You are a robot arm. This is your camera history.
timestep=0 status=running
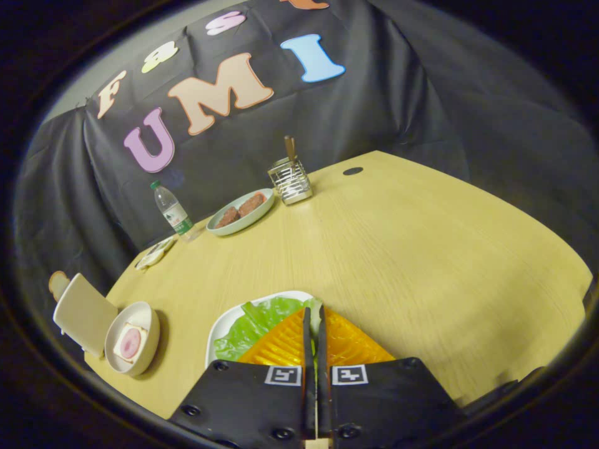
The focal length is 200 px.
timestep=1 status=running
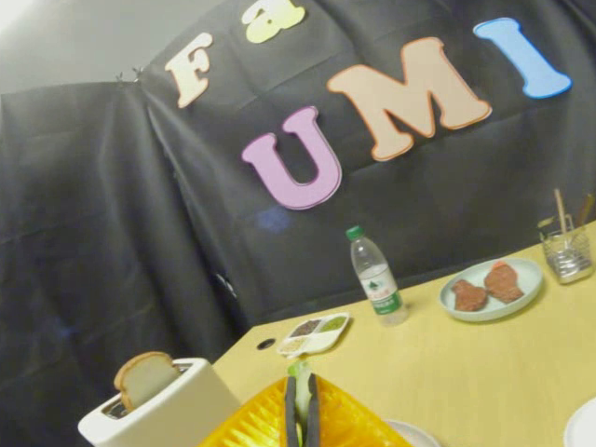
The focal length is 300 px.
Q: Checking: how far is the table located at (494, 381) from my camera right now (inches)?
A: It's 10.8 inches away.
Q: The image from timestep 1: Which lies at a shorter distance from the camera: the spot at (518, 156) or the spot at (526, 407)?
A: Pretty sure it's the spot at (526, 407).
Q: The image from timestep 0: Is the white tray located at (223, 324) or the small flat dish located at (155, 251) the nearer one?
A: The white tray is closer.
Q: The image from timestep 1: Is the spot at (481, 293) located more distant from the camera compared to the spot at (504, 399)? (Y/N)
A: Y
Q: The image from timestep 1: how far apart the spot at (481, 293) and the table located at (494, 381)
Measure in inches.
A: Somewhere around 9.7 inches.
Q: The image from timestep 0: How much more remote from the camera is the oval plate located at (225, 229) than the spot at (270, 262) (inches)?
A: Something like 6.4 inches.
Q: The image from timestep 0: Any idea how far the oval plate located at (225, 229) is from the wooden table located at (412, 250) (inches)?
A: About 15.9 inches apart.
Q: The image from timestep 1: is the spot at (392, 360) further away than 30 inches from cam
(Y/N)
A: N
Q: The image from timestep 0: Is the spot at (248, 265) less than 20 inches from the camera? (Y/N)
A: Y
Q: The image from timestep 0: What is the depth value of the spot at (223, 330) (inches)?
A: That's 7.5 inches.
